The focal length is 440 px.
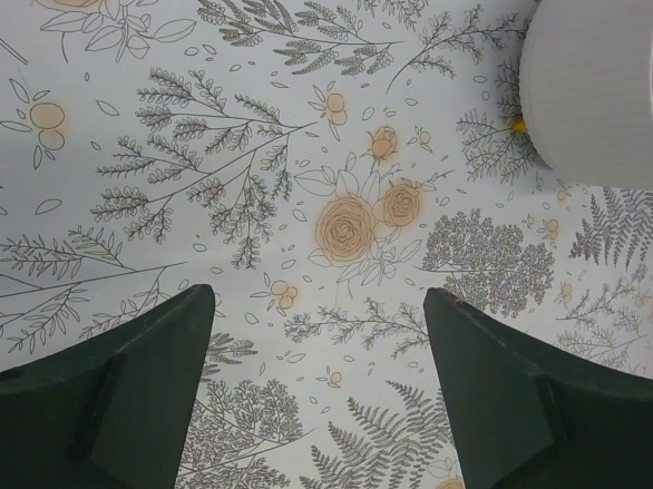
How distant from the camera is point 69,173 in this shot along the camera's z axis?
0.192 metres

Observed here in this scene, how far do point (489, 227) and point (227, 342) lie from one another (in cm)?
19.3

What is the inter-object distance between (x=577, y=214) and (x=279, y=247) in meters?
0.249

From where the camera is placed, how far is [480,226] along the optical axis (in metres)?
0.302

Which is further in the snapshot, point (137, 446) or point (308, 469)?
point (308, 469)

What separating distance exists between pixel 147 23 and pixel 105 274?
0.384ft

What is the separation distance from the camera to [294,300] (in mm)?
251

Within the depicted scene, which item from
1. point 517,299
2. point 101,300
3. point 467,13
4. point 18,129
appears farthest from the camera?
point 517,299

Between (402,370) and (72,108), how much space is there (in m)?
0.242

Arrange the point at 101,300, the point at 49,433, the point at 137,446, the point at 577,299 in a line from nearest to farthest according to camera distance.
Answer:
the point at 49,433 < the point at 137,446 < the point at 101,300 < the point at 577,299

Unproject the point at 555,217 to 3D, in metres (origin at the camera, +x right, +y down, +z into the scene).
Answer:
(0.175, -0.020, 0.333)

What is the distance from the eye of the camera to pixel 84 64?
0.187m

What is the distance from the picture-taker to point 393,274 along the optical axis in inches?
10.94

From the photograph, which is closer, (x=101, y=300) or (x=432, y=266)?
(x=101, y=300)

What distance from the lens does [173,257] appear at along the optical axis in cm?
21.8

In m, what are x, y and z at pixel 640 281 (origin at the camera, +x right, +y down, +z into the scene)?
(0.287, 0.034, 0.398)

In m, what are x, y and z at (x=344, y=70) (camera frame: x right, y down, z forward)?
(0.010, -0.096, 0.240)

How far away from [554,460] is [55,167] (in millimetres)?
208

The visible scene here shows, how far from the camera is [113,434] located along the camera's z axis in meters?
0.081

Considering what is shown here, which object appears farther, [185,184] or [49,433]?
[185,184]

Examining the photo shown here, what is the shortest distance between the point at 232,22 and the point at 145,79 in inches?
1.99

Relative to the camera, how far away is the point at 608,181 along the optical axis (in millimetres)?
269

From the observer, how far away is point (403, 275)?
0.281 meters
